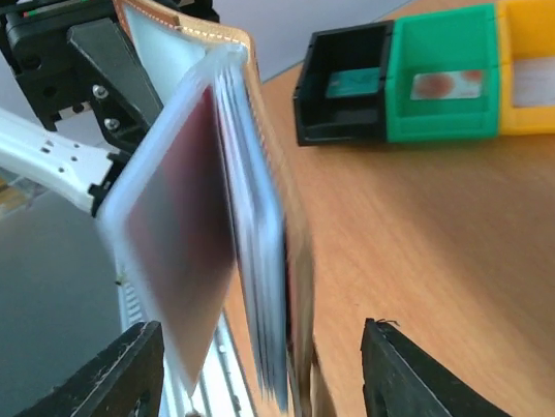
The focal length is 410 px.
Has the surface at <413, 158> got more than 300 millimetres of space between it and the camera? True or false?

true

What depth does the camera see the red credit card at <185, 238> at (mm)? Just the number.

102

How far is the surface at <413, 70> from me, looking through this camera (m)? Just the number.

0.592

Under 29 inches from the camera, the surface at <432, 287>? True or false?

true

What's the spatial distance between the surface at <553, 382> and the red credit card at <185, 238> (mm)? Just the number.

372

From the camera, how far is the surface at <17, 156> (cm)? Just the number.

41.4

